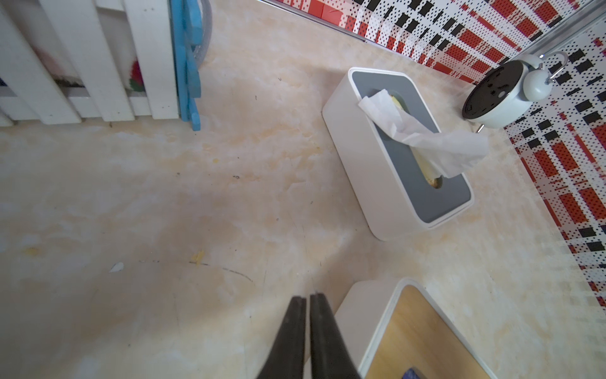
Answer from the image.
I need the approach-axis distance from the fingertips to the smooth grey lid.
A: 0.078 meters
B: 0.124 meters
C: 0.197 meters
=> B
Do you need to move left to be aligned with the white tissue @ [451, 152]?
A: No
B: Yes
=> A
Forward distance along the approach axis, fingertips to the white tissue?
A: 0.116 meters
B: 0.236 meters
=> A
I need to center on the smooth grey lid. Shift left or right?
A: left
B: right
=> B
